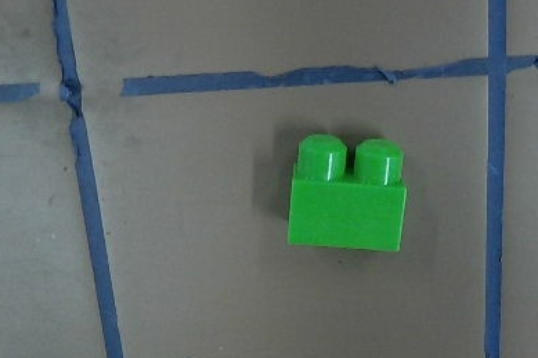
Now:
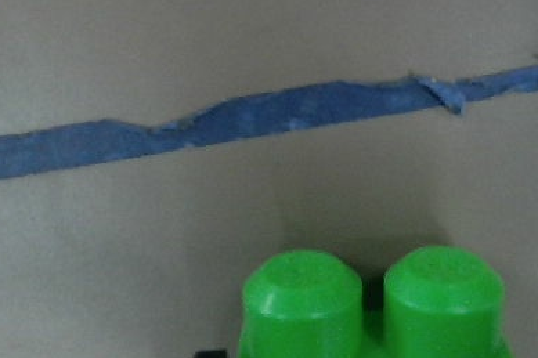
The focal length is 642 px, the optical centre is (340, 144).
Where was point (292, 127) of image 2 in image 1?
[325, 82]
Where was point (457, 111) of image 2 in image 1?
[392, 83]
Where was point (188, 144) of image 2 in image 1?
[282, 85]
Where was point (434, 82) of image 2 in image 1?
[384, 70]
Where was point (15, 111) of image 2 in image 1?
[214, 63]
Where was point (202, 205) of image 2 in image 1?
[283, 111]
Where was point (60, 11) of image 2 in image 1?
[239, 26]
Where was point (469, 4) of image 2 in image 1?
[400, 40]
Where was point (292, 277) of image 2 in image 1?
[320, 139]
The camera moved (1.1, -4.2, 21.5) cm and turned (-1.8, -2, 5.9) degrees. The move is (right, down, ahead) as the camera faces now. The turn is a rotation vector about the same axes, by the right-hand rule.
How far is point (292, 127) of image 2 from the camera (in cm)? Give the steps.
Same point in image 1: (325, 82)
Lens distortion: small
With the camera's turn undone = (325, 82) rotated by (1.8, 2, -5.9) degrees = (340, 62)
Parallax in y = 62 - 127 = -65 px
Pixels from centre = 62 - 144 = -82 px
Depth = (focal length × move down - pixels from centre × move ahead) / parallax = (642 × (-4.2) - (-82) × 21.5) / (-65) = (-2696.4 - (-1763)) / (-65) = -933.4 / (-65) = 14.4 cm
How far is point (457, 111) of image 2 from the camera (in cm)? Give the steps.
Same point in image 1: (392, 83)
Lens distortion: small
With the camera's turn undone = (392, 83) rotated by (1.8, 2, -5.9) degrees = (407, 56)
Parallax in y = 56 - 111 = -55 px
Pixels from centre = 56 - 144 = -88 px
Depth = (focal length × move down - pixels from centre × move ahead) / parallax = (642 × (-4.2) - (-88) × 21.5) / (-55) = (-2696.4 - (-1892)) / (-55) = -804.4 / (-55) = 14.6 cm
